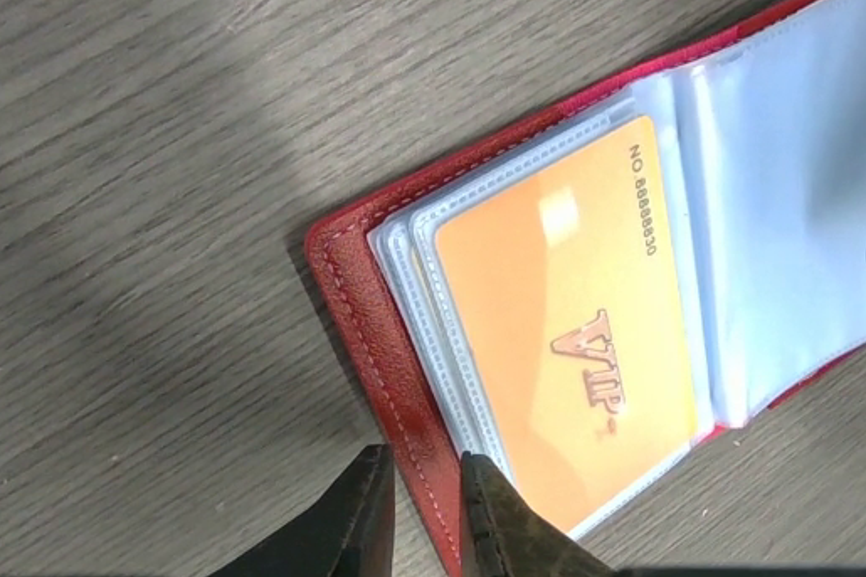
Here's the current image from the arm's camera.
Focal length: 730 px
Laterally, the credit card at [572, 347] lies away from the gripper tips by 3.2 centimetres right.
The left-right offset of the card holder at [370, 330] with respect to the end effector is 0.9 centimetres left.
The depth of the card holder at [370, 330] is 14.0 centimetres.
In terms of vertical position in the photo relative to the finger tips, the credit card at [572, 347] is further up.
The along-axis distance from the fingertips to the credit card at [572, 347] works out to 2.1 centimetres.
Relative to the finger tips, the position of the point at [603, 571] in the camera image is lower.
